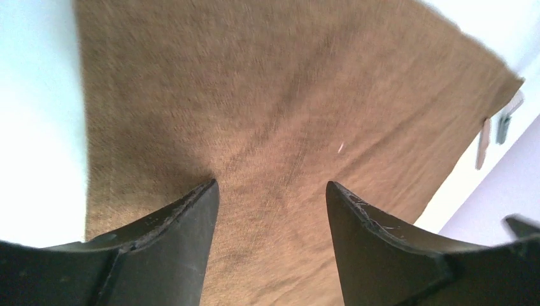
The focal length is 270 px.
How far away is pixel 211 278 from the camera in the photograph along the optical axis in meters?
0.205

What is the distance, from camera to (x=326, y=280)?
376 mm

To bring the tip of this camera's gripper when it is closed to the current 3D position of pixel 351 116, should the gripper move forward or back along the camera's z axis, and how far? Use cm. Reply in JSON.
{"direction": "forward", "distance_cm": 4.3}

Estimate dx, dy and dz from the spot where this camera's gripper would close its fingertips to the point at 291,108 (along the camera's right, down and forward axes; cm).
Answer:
(1.3, -4.3, 0.6)

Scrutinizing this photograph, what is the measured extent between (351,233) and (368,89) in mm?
117

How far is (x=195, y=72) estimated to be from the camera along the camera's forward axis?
0.367 ft

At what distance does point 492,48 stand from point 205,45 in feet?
0.970

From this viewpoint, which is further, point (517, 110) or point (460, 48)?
point (517, 110)

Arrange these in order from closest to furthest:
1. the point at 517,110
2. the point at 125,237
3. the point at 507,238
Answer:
the point at 125,237
the point at 517,110
the point at 507,238

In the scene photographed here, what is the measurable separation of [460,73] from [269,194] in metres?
0.218

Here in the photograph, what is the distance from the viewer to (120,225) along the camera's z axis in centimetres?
13.2

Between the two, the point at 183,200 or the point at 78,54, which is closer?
the point at 78,54

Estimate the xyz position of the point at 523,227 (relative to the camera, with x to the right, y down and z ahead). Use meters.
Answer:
(0.282, 0.082, 0.303)

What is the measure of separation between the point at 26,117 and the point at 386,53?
0.184 meters

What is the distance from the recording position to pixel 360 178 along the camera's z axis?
256 mm

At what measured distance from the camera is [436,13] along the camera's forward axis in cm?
18.2

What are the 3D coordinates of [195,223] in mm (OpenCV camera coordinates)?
(-32, 30, 117)

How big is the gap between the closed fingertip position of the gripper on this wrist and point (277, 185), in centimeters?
3.9

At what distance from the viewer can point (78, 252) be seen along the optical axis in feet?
0.152

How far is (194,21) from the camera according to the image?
101 mm

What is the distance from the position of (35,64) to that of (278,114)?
10.3cm

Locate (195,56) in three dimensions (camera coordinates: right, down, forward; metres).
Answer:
(-0.030, -0.039, 0.108)

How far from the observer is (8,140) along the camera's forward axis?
0.089 m

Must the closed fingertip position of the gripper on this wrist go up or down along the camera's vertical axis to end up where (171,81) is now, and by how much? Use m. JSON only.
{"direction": "up", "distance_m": 0.046}

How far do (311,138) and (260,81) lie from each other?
0.063m

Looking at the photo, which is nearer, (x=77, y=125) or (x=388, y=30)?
(x=77, y=125)

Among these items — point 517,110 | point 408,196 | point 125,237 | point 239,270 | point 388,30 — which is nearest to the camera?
point 125,237
